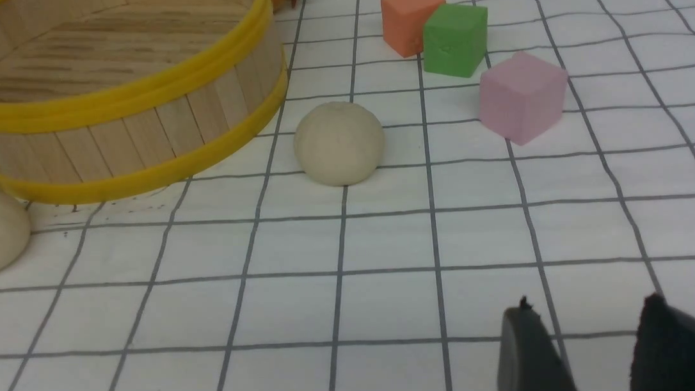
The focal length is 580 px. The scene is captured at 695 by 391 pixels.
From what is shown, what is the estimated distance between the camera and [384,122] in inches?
14.54

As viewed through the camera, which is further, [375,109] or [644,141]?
[375,109]

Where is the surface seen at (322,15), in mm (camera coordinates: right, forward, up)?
(-21, 489, 150)

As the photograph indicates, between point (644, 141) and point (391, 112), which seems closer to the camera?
point (644, 141)

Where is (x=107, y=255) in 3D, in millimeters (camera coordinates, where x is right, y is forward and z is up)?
(-129, 315, -32)

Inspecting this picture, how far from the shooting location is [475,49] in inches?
15.24

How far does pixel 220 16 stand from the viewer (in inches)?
17.65

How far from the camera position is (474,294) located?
263 mm

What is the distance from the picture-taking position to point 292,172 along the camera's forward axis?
1.133ft

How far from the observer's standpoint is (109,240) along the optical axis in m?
0.322

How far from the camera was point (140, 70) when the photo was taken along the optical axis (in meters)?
0.406

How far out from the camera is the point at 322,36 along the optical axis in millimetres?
463

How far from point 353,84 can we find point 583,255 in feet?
0.664

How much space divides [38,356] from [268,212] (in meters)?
0.129

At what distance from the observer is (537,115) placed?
32.7 cm

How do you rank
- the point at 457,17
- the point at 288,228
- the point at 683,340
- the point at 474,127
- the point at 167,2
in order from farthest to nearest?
1. the point at 167,2
2. the point at 457,17
3. the point at 474,127
4. the point at 288,228
5. the point at 683,340

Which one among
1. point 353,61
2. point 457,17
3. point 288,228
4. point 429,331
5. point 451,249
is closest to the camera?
point 429,331

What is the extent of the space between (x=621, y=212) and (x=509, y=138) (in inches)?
3.11

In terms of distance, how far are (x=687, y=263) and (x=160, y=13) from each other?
15.79 inches

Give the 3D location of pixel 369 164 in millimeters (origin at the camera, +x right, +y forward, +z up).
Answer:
(12, 321, 17)

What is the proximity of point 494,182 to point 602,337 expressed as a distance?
104 mm

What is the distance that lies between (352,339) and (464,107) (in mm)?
180

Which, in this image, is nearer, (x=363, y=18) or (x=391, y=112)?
(x=391, y=112)
